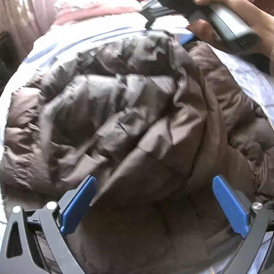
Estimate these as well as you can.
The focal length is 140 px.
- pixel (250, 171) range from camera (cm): 17.1
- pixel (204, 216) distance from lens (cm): 15.7
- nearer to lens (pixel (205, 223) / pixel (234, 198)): pixel (234, 198)
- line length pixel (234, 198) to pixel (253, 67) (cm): 55.5
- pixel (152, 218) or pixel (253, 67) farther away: pixel (253, 67)
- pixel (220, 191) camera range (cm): 8.8
